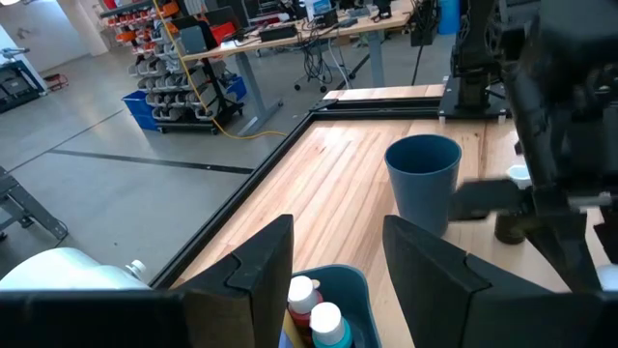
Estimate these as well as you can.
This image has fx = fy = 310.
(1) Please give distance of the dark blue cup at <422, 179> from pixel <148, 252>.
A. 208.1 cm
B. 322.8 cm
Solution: A
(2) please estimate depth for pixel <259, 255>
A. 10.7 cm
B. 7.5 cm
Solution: B
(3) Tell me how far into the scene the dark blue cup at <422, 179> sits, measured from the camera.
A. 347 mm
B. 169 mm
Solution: A
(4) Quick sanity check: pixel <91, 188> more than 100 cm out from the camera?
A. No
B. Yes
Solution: B
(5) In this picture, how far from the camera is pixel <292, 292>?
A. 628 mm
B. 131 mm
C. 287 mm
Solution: C
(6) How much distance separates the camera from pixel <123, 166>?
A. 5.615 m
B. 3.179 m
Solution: B
